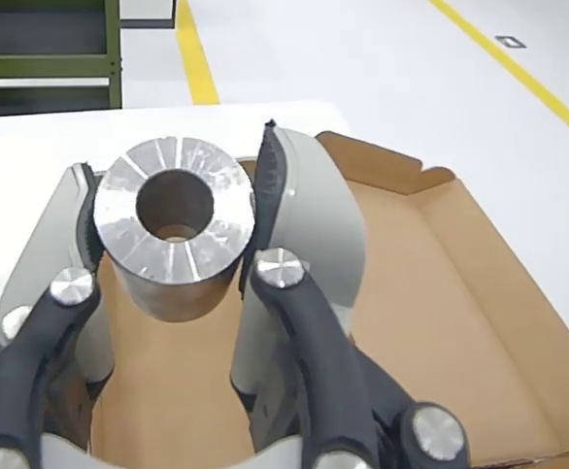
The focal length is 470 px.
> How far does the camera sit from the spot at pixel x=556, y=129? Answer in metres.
About 1.788 m
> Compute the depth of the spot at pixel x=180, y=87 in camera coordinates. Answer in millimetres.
About 1509 mm
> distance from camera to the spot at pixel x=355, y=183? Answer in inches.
About 22.0 in
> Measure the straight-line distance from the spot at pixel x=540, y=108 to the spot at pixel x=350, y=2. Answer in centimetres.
About 92.5 cm
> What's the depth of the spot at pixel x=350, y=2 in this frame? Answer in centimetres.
About 213.0 cm
